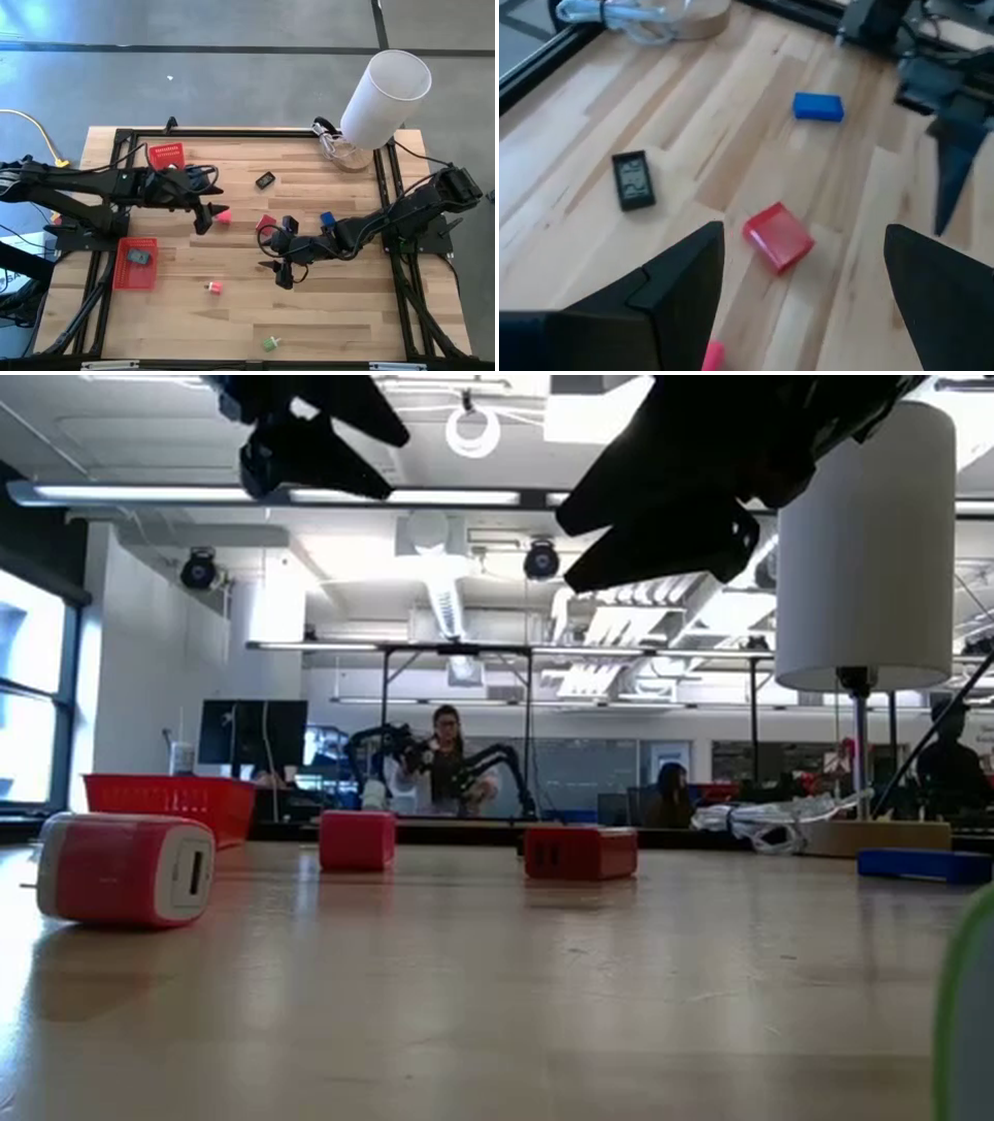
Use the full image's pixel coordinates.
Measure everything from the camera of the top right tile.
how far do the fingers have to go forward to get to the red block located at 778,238 Approximately 20.8 centimetres.
